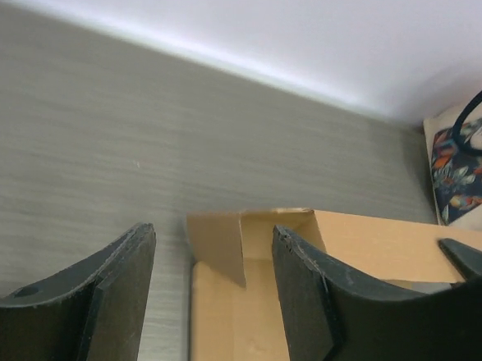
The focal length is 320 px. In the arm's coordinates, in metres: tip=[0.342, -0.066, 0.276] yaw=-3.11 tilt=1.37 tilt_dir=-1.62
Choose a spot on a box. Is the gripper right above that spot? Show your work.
Box: at (238, 347)
Where the gripper would land: (133, 308)
Offset right in the picture ~ 0.129 m
Offset up in the picture ~ -0.039 m
Picture right, in the arm's axes = (cos(yaw), sin(yaw)) = (cos(-3.11), sin(-3.11)) = (-1.000, -0.032)
Picture up, in the arm's axes = (-sin(yaw), cos(yaw)) = (0.032, -1.000)
Move = offset right * picture right + offset up * picture up = 0.129 * (-1.000, -0.032) + (-0.039) * (0.032, -1.000) = (-0.130, 0.035) m
Target = tip + move = (0.342, -0.066) + (-0.130, 0.035) = (0.212, -0.031) m
Distance to move = sqrt((-0.130)**2 + 0.035**2) = 0.135 m
Lined up (within 0.02 m)? 0.135 >= 0.02, so no
